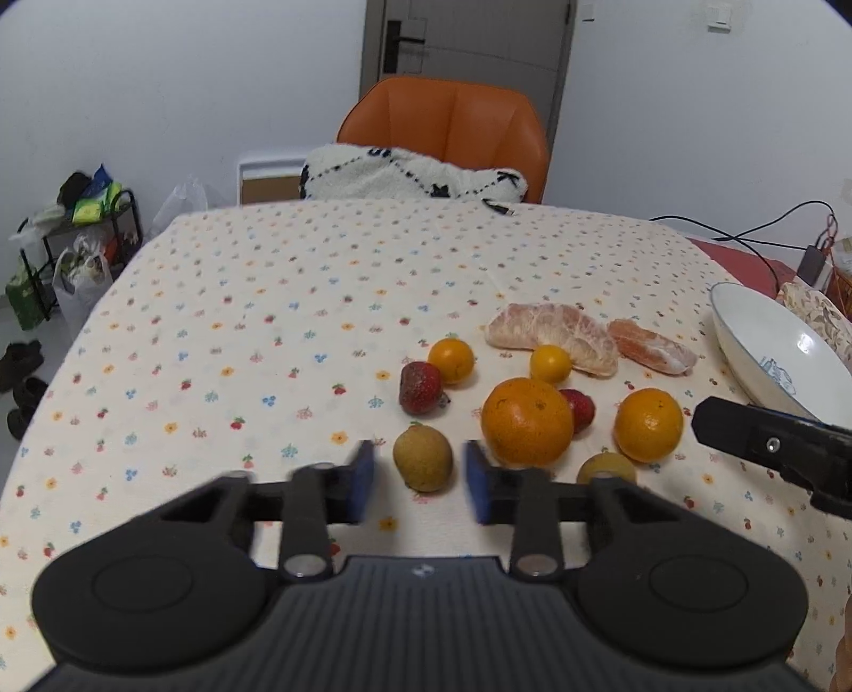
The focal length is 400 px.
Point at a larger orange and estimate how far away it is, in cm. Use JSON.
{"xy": [527, 421], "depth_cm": 16.0}
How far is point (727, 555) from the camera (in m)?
0.050
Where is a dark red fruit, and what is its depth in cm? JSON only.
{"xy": [421, 390], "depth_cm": 18.6}
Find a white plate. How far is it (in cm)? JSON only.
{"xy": [755, 325], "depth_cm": 29.3}
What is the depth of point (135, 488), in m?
0.141
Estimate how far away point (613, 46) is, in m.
1.021
